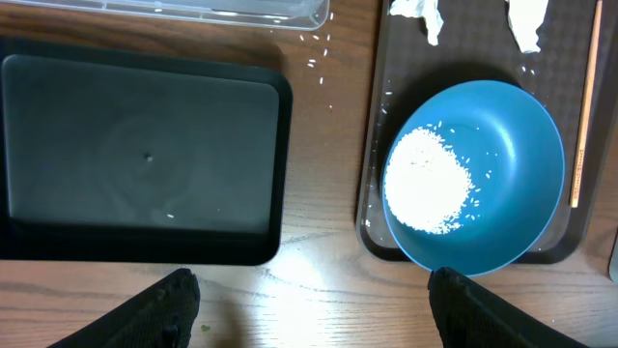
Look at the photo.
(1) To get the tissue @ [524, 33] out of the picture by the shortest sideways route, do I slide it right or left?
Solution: right
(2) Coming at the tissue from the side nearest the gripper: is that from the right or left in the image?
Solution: left
